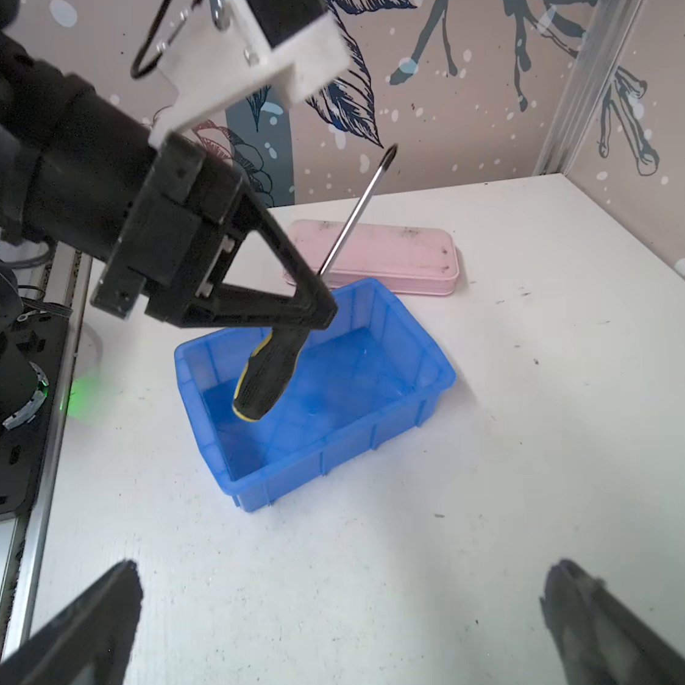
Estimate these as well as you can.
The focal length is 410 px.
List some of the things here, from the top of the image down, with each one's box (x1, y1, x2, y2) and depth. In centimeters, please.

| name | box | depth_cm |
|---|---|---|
| pink pencil case | [288, 220, 460, 296] | 46.7 |
| blue plastic bin | [175, 279, 456, 512] | 39.0 |

